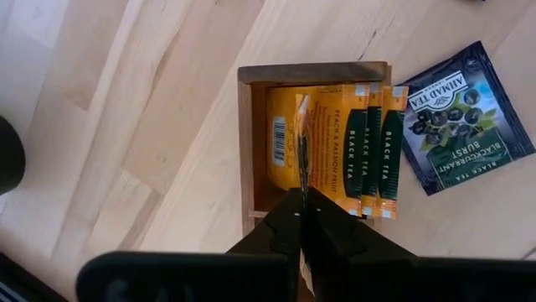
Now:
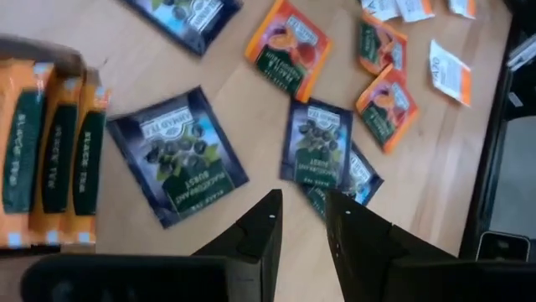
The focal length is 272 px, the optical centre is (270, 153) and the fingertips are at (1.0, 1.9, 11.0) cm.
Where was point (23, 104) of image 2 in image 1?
[352, 121]
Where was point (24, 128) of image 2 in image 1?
[355, 141]
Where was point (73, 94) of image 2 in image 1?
[377, 98]
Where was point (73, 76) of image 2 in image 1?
[374, 82]
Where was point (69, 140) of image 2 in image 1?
[376, 140]
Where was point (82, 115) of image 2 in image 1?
[383, 116]
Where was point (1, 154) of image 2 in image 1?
[340, 158]
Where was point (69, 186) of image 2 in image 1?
[376, 176]
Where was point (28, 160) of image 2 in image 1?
[358, 164]
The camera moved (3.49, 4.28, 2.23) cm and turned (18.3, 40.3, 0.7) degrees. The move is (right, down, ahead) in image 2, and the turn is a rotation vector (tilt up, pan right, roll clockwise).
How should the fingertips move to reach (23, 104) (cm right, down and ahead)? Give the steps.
In image 1: (352, 121)
Lens distortion: small
Corrected for the turn = (352, 121) rotated by (-18.3, -40.3, -0.7) degrees = (150, 214)
Parallax in x = 150 - 23 = 127 px
Pixels from centre = 150 - 270 = -120 px
Depth = (focal length × move right - pixels from centre × move ahead) / parallax = (272 × 3.49 - (-120) × 2.23) / 127 = (949.28 - (-267.6)) / 127 = 1216.88 / 127 = 9.6 cm
Right of the camera = (x - centre x) × depth / focal length = (23 - 270) × 9.6 / 272 = -8.7 cm
Down from the camera = (y - centre y) × depth / focal length = (104 - 153) × 9.6 / 272 = -1.7 cm
Offset = (right, down, depth) - fingertips = (-8.7, -1.7, 9.6) - (1.0, 1.9, 11.0) = (-9.7, -3.6, -1.4) cm
Would the fingertips close on that exact spot? no
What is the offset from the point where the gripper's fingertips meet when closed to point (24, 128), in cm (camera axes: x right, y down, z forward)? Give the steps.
In image 1: (355, 141)
Lens distortion: small
Corrected for the turn = (355, 141) rotated by (-18.3, -40.3, -0.7) degrees = (153, 235)
Parallax in x = 153 - 24 = 129 px
Pixels from centre = 153 - 270 = -117 px
Depth = (focal length × move right - pixels from centre × move ahead) / parallax = (272 × 3.49 - (-117) × 2.23) / 129 = (949.28 - (-260.91)) / 129 = 1210.19 / 129 = 9.4 cm
Right of the camera = (x - centre x) × depth / focal length = (24 - 270) × 9.4 / 272 = -8.5 cm
Down from the camera = (y - centre y) × depth / focal length = (128 - 153) × 9.4 / 272 = -0.9 cm
Offset = (right, down, depth) - fingertips = (-8.5, -0.9, 9.4) - (1.0, 1.9, 11.0) = (-9.5, -2.8, -1.6) cm
Would the fingertips close on that exact spot? no
